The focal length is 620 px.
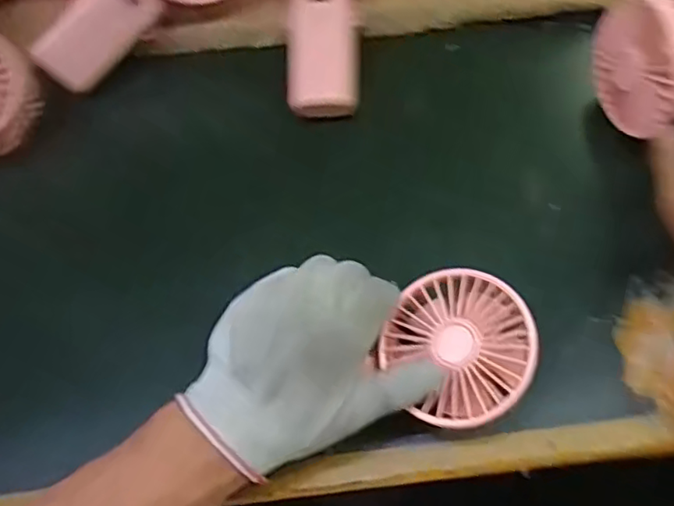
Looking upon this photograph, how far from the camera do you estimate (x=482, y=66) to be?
1.537 ft

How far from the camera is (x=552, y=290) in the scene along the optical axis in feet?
1.258

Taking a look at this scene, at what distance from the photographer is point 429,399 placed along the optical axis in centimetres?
32.9

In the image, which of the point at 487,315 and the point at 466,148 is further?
the point at 466,148

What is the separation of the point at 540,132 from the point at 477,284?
0.157 meters

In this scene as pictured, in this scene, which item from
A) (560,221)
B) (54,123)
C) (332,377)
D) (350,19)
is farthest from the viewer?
(54,123)

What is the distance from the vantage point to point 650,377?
34.1 cm

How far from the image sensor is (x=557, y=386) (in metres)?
0.354

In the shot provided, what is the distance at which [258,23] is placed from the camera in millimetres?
507

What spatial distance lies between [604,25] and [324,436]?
31.9 centimetres

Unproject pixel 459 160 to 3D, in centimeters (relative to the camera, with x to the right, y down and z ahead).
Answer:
(8.6, -6.4, 43.0)

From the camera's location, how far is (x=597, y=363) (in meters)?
0.354

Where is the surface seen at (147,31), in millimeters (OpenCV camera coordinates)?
(-132, -160, 508)

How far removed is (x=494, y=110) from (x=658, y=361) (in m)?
0.214

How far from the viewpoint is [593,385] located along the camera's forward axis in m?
0.349

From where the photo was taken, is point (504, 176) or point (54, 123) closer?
point (504, 176)

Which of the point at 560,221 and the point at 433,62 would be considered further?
the point at 433,62

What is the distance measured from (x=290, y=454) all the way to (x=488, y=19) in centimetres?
35.7

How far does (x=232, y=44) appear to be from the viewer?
507 millimetres

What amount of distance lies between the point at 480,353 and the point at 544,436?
0.071 metres

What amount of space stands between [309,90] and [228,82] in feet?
0.260

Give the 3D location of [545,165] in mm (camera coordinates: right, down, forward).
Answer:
(148, -62, 426)

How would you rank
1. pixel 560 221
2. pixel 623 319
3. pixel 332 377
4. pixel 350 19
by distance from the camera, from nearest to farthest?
pixel 332 377 → pixel 623 319 → pixel 560 221 → pixel 350 19
